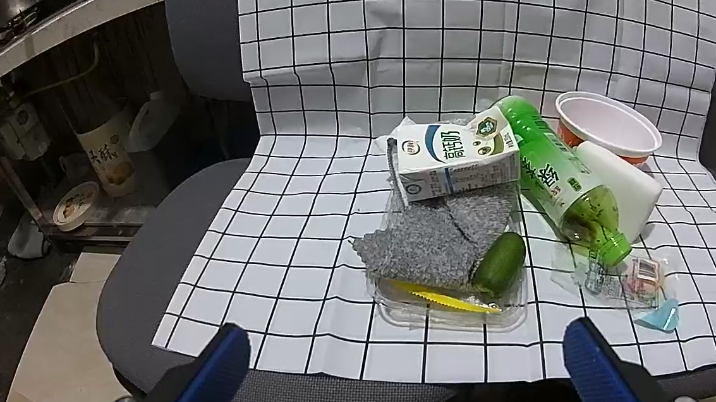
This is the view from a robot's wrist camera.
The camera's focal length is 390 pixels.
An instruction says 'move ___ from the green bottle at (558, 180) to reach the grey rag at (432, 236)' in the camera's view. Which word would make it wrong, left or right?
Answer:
right
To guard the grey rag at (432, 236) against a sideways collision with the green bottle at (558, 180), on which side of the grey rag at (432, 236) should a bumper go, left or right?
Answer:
right
